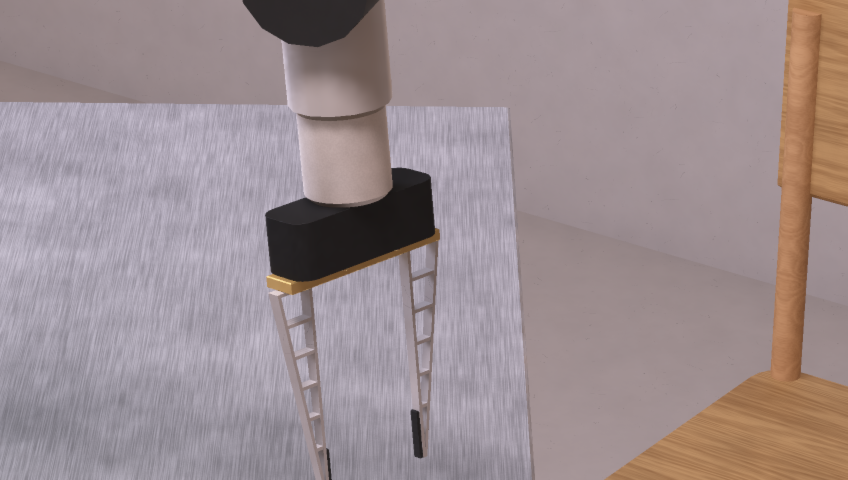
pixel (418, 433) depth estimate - 162 cm
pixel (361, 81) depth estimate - 152 cm
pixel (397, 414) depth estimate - 190 cm
